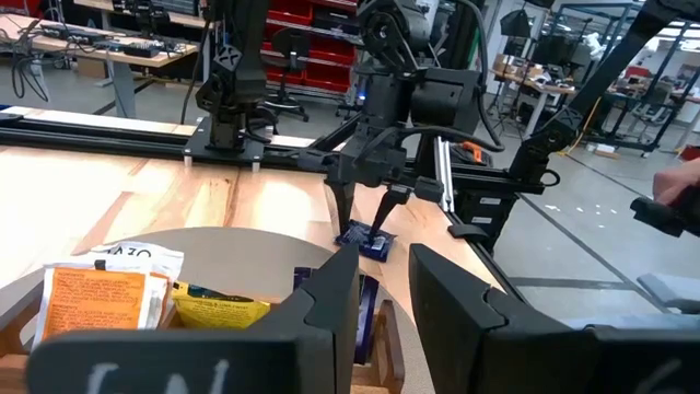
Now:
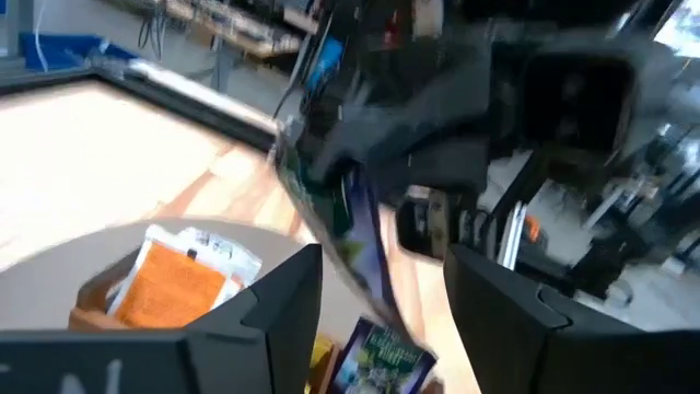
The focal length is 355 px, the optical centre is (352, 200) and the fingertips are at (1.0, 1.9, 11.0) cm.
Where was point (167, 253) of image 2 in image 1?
[74, 272]
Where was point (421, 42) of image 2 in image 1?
out of view
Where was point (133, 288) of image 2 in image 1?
[50, 319]
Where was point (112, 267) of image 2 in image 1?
[13, 307]
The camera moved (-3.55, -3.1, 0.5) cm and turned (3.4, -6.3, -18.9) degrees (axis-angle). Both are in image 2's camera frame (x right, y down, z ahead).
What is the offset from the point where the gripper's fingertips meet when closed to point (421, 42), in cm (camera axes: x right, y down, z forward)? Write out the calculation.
Match in image 1: out of view, so can't triangulate
Depth ≈ 14.2 cm
Right of the camera = (x − centre x) × depth / focal length = (421 − 352) × 14.2 / 355 = 2.8 cm
Down from the camera = (y − centre y) × depth / focal length = (42 − 200) × 14.2 / 355 = -6.3 cm
From the fingertips = (right, down, depth) − fingertips = (2.8, -6.3, 14.2) − (1.0, 1.9, 11.0) = (1.8, -8.2, 3.2) cm
Between the fingers? no
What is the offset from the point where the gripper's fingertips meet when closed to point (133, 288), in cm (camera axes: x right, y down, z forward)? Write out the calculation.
Match in image 1: (50, 319)
Lens distortion: small
Corrected for the turn = (50, 319) rotated by (-3.4, 6.3, 18.9) degrees = (85, 240)
Disparity in x = 85 − 133 = -48 px
Pixels from centre = 85 − 352 = -267 px
Depth = (focal length × move right − pixels from centre × move ahead) / disparity = (355 × (-3.55) − (-267) × 0.5) / (-48) = (-1260.25 − (-133.5)) / (-48) = -1126.75 / (-48) = 23.5 cm
Right of the camera ≈ -14.7 cm
Down from the camera ≈ 5.9 cm
From the fingertips = (right, down, depth) − fingertips = (-14.7, 5.9, 23.5) − (1.0, 1.9, 11.0) = (-15.7, 4.0, 12.5) cm
Between the fingers? no
